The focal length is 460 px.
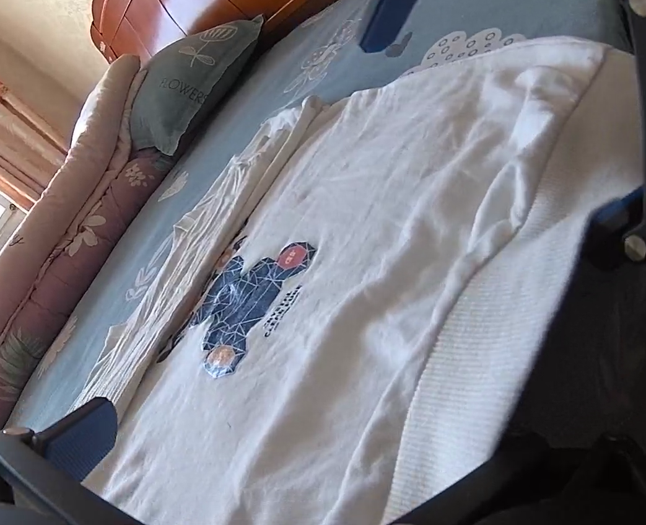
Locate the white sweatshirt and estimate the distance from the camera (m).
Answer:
(335, 260), 0.267 m

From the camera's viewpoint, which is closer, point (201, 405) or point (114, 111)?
point (201, 405)

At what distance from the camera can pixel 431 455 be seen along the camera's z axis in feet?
0.390

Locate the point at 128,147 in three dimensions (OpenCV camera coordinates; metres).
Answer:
(-0.481, -0.296, 1.066)

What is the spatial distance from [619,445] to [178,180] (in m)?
0.838

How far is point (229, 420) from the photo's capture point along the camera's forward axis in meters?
0.235

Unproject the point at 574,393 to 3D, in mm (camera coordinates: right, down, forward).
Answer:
(84, 41, 132)

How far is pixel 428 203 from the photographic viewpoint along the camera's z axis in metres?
0.235

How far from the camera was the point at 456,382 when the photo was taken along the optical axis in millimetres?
120

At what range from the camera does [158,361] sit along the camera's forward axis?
366mm

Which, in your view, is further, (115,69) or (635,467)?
(115,69)

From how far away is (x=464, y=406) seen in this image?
0.113m

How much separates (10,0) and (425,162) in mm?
2487

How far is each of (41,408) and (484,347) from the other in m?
0.706

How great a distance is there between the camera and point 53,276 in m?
0.929

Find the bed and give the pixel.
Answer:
(304, 62)

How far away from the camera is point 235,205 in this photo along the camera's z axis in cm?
41.8

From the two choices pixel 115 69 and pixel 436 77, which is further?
pixel 115 69

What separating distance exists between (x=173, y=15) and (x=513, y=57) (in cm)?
128.1
